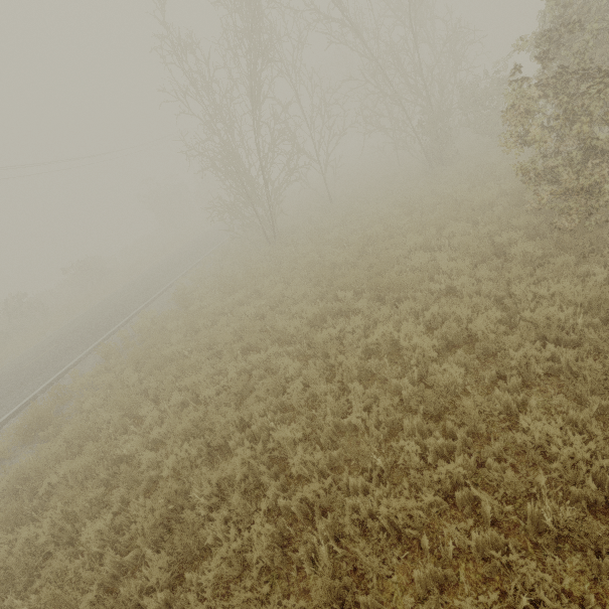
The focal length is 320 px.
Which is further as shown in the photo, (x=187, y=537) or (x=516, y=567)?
(x=187, y=537)

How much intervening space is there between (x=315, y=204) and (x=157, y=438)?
18329mm

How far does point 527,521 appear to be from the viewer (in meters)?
3.26

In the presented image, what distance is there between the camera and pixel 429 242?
31.9 feet

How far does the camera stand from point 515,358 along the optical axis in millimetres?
4815

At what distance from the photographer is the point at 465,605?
286cm

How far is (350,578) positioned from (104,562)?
3526mm

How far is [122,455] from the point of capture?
6.72 meters

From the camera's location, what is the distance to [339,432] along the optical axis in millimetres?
5413

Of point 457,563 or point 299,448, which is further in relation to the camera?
point 299,448

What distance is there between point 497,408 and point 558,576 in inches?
71.7

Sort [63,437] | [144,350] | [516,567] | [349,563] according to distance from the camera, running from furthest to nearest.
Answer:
[144,350], [63,437], [349,563], [516,567]

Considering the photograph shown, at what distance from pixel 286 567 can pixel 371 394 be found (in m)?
2.71

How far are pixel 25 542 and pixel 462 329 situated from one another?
27.6 ft

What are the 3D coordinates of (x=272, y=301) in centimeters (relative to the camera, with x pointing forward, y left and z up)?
(1036, 104, 11)

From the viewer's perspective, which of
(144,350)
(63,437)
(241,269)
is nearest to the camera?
(63,437)

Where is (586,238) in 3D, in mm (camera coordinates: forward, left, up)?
(6645, -5854, 1386)

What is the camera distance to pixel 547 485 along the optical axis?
3.37 meters

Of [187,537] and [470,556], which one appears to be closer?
[470,556]

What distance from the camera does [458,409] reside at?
4709mm

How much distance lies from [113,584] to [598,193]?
416 inches

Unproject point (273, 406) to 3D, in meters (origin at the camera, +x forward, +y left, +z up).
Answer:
(6.28, 0.61, -1.97)
